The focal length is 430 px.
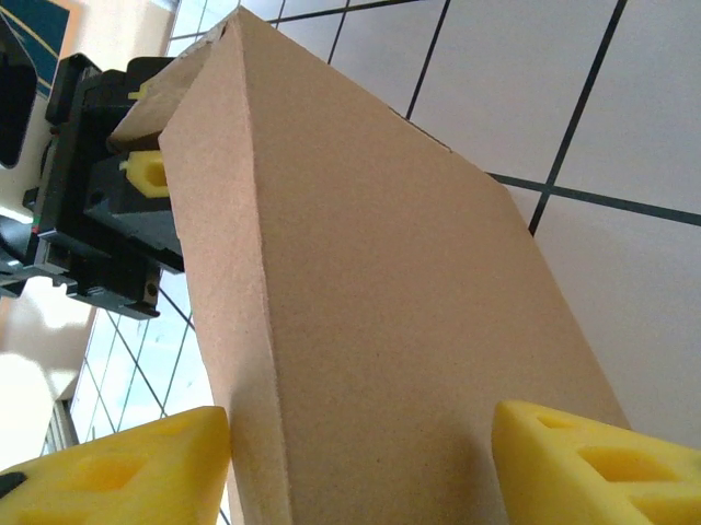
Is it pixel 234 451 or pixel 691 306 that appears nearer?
pixel 234 451

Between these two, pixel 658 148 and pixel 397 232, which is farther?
pixel 658 148

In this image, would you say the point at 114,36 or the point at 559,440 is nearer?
the point at 559,440

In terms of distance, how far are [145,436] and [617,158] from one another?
0.19m

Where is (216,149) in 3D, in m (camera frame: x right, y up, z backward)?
(-0.031, 0.027, -0.100)

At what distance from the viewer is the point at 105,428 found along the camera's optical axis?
1.865 feet

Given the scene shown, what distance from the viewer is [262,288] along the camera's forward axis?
0.262ft

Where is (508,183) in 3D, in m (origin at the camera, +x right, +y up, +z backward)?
(0.077, 0.041, -0.209)

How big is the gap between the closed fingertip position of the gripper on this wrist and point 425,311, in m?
0.03

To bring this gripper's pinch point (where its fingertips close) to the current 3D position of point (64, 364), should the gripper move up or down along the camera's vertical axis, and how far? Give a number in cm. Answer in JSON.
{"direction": "down", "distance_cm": 13.9}

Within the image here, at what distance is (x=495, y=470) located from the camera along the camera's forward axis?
100 millimetres

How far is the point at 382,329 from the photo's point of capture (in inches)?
3.80

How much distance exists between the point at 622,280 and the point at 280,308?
0.488 ft

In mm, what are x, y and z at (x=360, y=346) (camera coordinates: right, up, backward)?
(2, -16, -90)

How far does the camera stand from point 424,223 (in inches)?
5.14

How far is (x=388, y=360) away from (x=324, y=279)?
23mm

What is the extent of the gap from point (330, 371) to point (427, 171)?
91mm

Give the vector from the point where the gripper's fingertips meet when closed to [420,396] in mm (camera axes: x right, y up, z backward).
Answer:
(13, 6, -2)

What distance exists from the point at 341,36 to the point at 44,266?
262mm

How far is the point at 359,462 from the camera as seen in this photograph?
0.256ft

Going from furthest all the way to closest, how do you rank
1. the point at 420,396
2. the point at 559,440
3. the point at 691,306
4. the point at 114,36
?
1. the point at 114,36
2. the point at 691,306
3. the point at 420,396
4. the point at 559,440

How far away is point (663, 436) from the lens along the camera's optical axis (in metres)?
0.15

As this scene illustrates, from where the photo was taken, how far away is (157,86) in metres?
0.14

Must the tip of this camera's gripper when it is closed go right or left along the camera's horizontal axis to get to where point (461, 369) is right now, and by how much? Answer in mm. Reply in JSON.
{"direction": "right", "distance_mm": 26}

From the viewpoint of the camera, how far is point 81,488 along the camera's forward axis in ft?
0.21

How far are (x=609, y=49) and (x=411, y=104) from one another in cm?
10.8

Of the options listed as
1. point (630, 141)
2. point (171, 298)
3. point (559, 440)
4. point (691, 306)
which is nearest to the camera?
point (559, 440)
